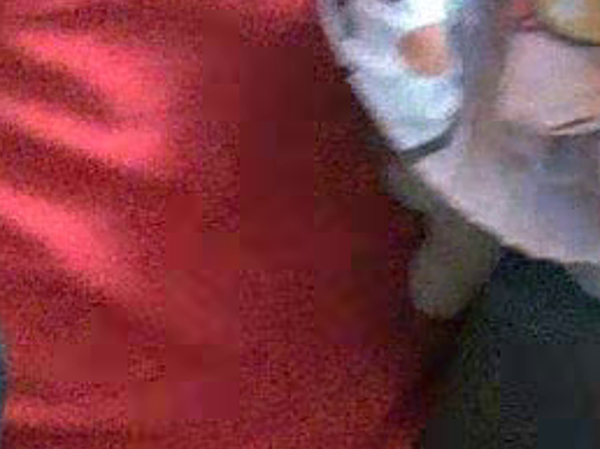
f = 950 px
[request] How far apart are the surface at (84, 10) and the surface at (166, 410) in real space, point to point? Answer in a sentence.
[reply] My estimate is 25.2 cm.
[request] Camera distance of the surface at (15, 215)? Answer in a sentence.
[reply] It's 39.3 cm away.
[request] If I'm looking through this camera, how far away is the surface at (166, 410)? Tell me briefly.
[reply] Roughly 52.6 cm from the viewpoint.
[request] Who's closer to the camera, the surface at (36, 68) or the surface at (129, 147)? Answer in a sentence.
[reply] It's the surface at (36, 68).
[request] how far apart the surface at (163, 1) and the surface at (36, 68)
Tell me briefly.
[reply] 6.2 cm or so.
